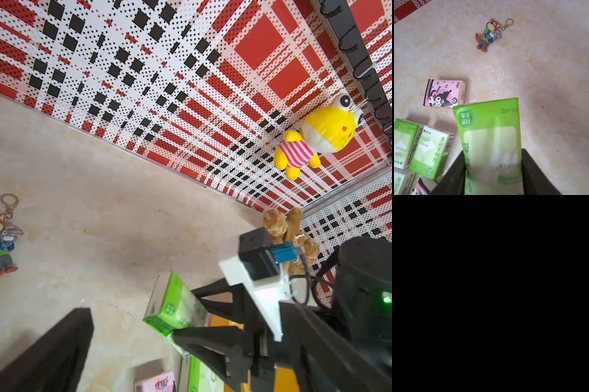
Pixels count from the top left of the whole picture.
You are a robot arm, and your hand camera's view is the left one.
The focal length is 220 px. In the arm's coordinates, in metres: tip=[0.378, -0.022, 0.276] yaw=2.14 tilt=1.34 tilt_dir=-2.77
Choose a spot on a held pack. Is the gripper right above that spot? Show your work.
Held pack: pixel (176, 309)
Where the gripper would land: (37, 389)
Offset right in the image ≈ 0.084 m
Offset up in the image ≈ 0.057 m
Image right, in the arm's axes = (cos(yaw), sin(yaw)) = (cos(2.14), sin(2.14)) = (-0.539, 0.842)
Image up, in the arm's axes = (-sin(yaw), cos(yaw)) = (-0.842, -0.539)
Move = offset right × image right + offset up × image up = 0.084 × (-0.539, 0.842) + 0.057 × (-0.842, -0.539) = (-0.093, 0.040) m
New position = tip + move = (0.378, -0.022) + (-0.093, 0.040) = (0.285, 0.018) m
Distance to move = √((-0.093)² + 0.040²) = 0.101 m
Lined up (within 0.02 m)? 0.101 ≥ 0.02, so no
